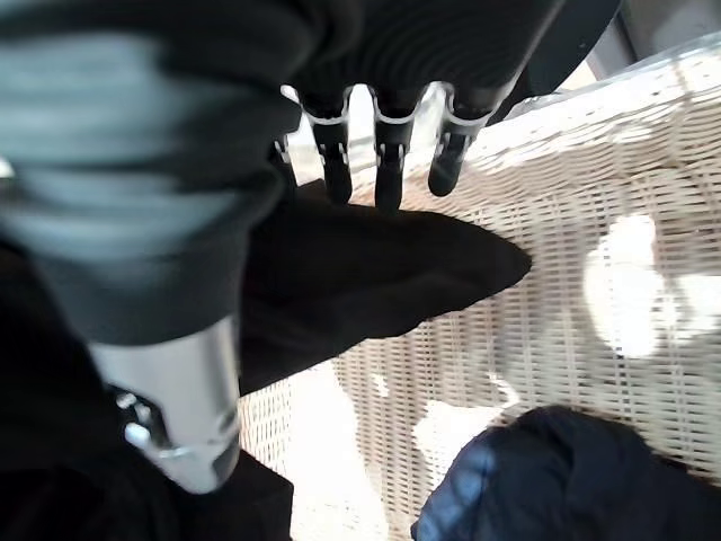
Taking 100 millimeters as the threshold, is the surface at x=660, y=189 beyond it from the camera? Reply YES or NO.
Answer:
YES.
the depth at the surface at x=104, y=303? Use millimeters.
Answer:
Measured from the camera, the surface at x=104, y=303 is 61 millimeters away.
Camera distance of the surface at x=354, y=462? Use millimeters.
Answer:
The range from the camera to the surface at x=354, y=462 is 356 millimeters.
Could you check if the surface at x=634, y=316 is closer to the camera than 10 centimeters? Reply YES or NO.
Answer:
NO.
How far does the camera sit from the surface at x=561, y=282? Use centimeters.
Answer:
The range from the camera to the surface at x=561, y=282 is 25.4 centimeters.
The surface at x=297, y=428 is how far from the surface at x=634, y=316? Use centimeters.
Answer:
The vector from the surface at x=634, y=316 to the surface at x=297, y=428 has a length of 32.6 centimeters.
